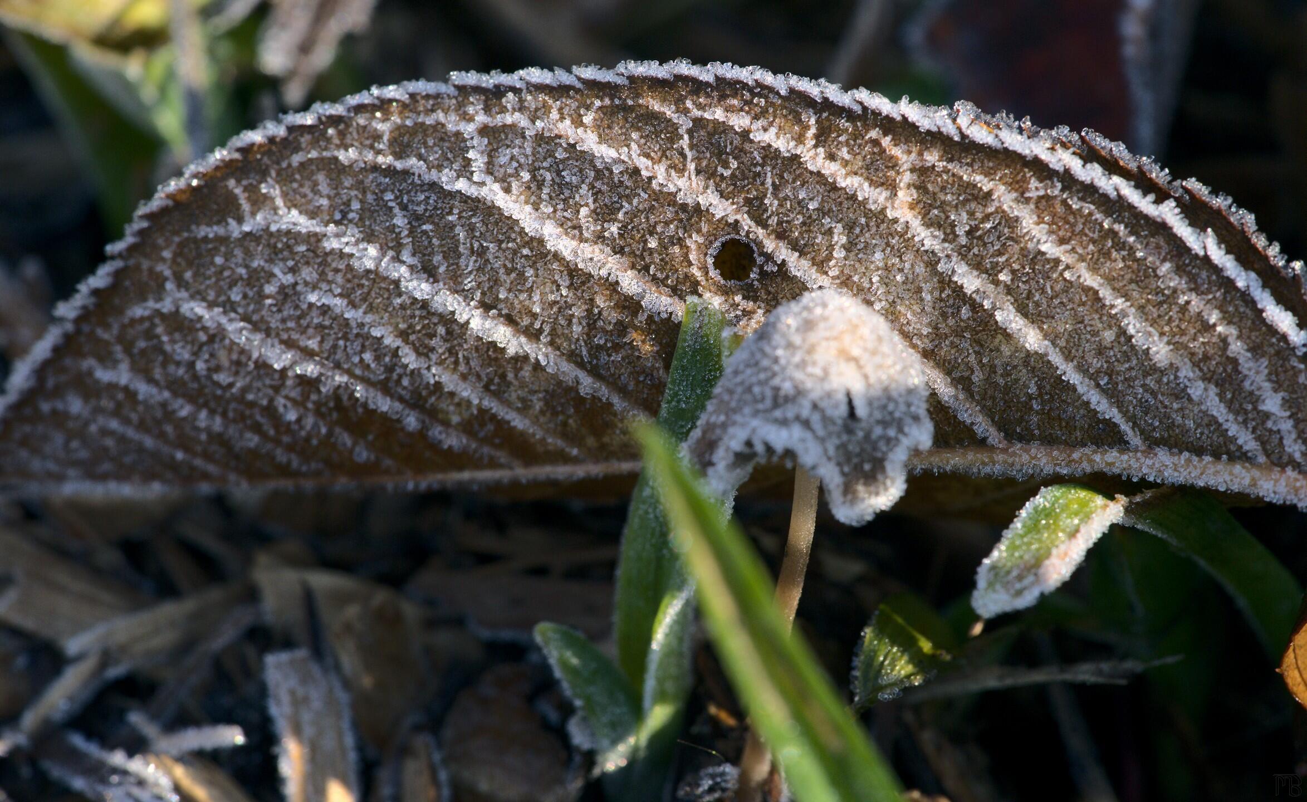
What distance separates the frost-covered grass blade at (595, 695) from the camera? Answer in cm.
8.8

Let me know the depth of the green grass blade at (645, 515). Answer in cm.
8.6

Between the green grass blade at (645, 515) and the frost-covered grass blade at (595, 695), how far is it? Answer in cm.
1.2

